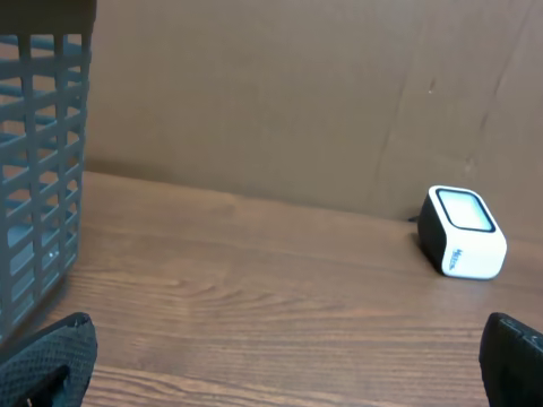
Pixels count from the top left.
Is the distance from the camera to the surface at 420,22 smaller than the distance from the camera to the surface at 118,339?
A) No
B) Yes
A

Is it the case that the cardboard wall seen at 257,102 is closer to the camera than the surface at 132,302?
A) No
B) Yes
A

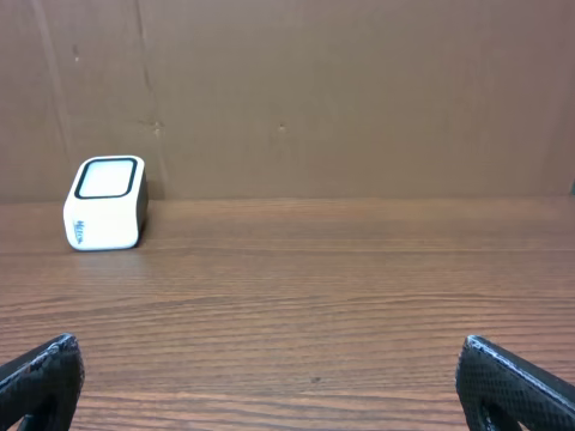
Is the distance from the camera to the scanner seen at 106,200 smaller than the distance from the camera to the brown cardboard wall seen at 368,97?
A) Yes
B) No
A

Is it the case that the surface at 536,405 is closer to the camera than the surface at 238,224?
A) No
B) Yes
B

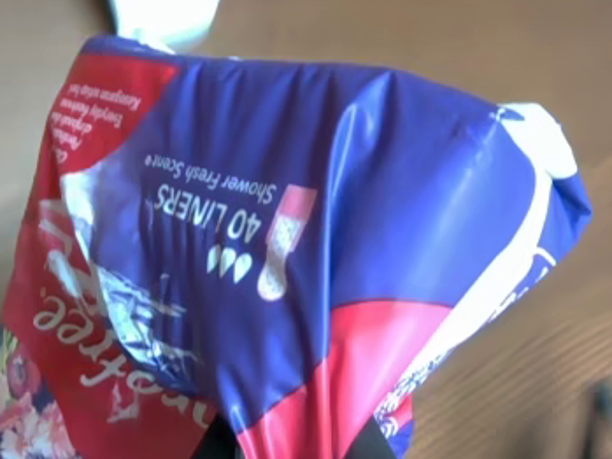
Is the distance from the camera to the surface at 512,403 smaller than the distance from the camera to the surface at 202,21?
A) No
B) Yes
A

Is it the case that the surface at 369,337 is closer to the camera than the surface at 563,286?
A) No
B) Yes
B

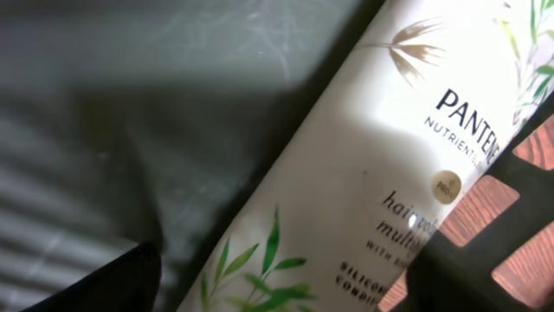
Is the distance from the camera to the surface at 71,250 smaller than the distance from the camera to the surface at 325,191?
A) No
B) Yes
A

